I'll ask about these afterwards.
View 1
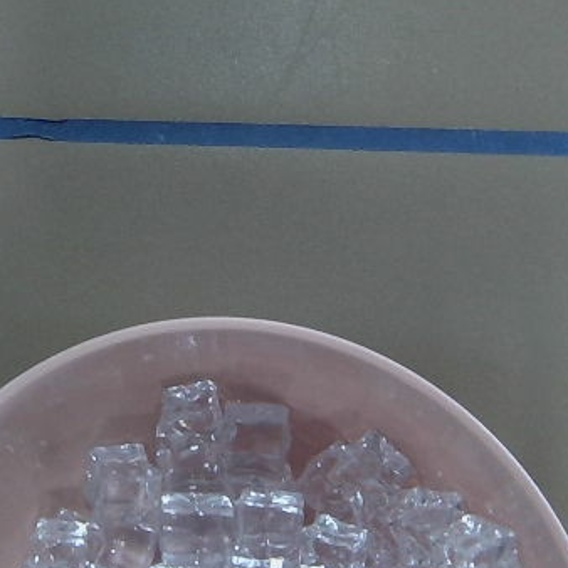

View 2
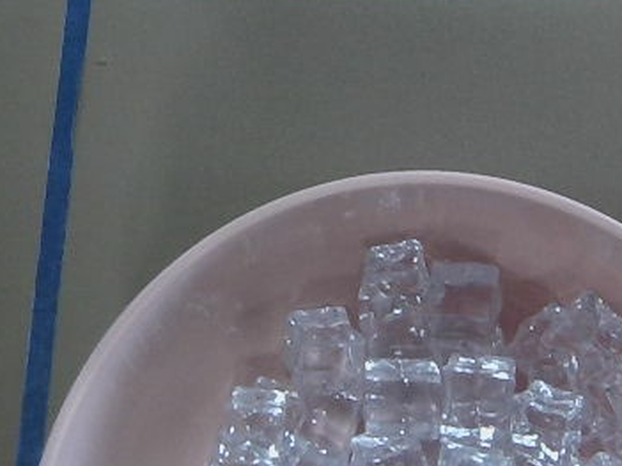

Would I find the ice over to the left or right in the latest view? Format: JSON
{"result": "right"}
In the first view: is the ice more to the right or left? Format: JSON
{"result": "left"}
